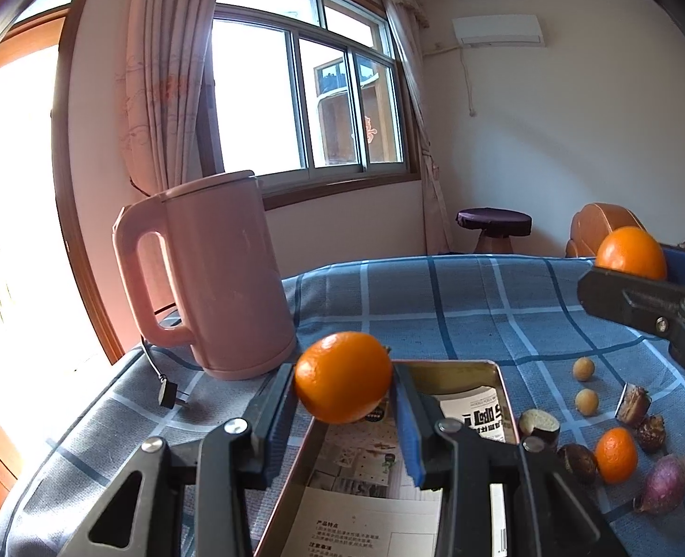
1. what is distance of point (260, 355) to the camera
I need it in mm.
314 millimetres
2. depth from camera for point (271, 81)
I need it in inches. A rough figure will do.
46 inches
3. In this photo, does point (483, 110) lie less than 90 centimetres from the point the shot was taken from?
no
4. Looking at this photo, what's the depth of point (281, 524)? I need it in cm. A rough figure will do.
12 centimetres
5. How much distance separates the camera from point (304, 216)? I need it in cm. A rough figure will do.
136 centimetres
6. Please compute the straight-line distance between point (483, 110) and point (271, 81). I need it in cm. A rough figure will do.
182 centimetres
